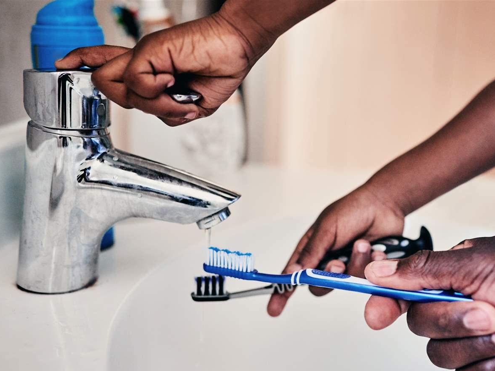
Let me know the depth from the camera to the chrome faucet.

525 millimeters.

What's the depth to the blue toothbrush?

506 millimeters.

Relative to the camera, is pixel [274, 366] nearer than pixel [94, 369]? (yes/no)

No.

